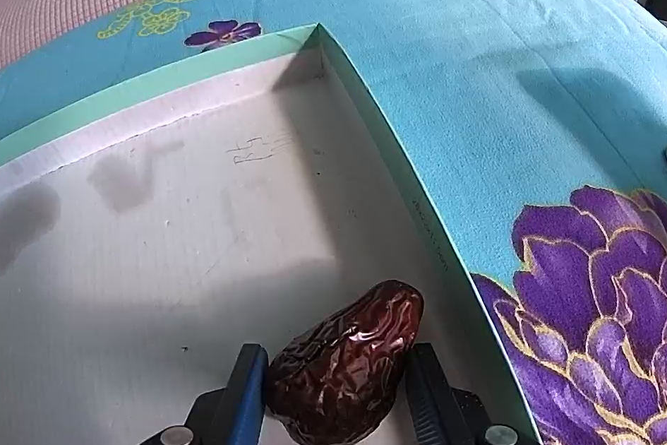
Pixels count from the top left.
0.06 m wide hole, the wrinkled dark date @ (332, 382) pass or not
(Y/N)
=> Y
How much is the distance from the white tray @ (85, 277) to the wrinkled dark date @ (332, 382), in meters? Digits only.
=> 0.120
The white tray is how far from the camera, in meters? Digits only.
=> 0.161
